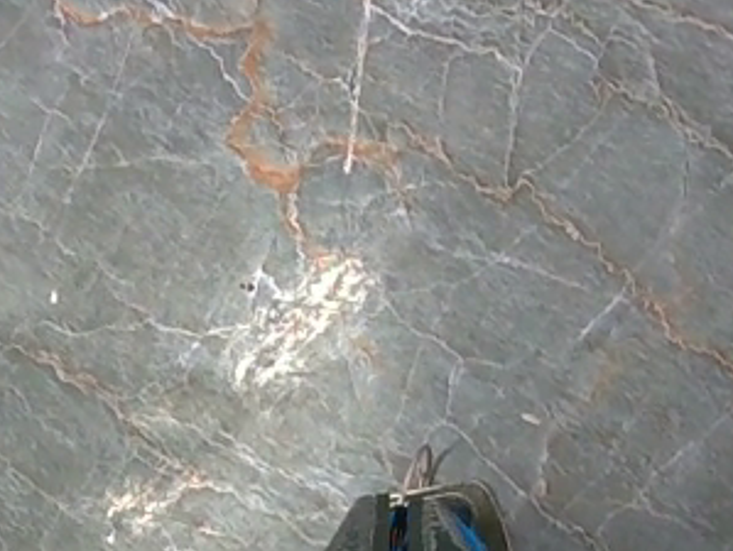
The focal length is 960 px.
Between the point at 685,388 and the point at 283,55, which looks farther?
the point at 283,55

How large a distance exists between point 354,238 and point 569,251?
0.117ft

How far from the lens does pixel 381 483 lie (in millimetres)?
155

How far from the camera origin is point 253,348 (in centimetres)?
16.3

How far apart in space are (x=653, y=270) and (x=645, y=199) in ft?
0.038

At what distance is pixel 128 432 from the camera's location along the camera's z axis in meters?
0.165

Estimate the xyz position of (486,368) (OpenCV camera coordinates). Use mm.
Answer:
(20, 15, 155)

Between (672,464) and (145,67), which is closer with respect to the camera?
(672,464)

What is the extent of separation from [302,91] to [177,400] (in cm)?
5.7

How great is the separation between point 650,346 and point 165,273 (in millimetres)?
83

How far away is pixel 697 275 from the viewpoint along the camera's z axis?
150 mm

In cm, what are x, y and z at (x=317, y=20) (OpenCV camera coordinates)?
(-0.8, -4.3, 17.0)

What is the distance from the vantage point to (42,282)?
0.173m

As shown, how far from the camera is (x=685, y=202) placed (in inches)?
6.01

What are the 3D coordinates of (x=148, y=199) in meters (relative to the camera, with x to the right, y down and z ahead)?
(-0.038, -0.013, 0.172)

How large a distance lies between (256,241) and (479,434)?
50 millimetres

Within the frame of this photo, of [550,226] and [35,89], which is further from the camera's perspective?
[35,89]

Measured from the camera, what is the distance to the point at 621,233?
15.4cm

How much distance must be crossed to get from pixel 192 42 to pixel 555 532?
0.104m

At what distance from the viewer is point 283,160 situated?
0.168 meters

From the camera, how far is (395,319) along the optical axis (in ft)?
0.522
